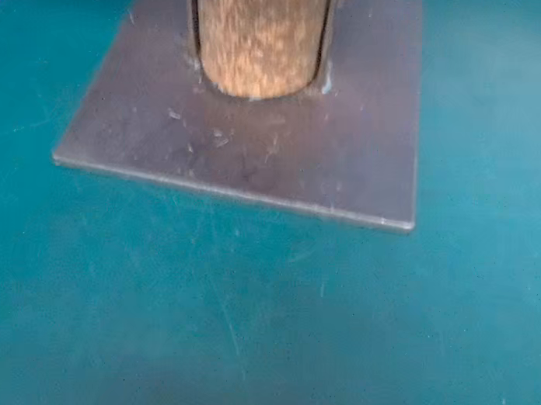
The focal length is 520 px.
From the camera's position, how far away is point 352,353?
169 millimetres

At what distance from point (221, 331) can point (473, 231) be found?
0.097m

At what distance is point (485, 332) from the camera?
175mm

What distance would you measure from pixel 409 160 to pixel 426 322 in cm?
6.0

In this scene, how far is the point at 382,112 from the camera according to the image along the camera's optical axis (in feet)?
0.708

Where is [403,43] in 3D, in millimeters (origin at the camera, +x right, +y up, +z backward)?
(62, 70, -239)

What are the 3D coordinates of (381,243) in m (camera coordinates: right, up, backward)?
(0.040, -0.013, -0.189)

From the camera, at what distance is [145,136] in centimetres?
20.3

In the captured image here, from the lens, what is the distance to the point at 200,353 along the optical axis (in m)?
0.167

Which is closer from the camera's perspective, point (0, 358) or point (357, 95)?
point (0, 358)

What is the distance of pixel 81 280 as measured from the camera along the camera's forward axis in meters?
0.177

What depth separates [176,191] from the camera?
19.6 centimetres

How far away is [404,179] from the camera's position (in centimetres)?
20.0

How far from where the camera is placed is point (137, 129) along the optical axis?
205 mm

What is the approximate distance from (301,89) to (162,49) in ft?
0.215

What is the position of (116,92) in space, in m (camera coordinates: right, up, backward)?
(-0.064, 0.043, -0.215)

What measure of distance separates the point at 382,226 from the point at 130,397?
0.327ft

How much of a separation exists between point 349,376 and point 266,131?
91mm

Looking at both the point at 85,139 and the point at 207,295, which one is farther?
the point at 85,139

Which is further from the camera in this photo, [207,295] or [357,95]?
[357,95]

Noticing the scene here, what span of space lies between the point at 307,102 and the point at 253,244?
6.4cm
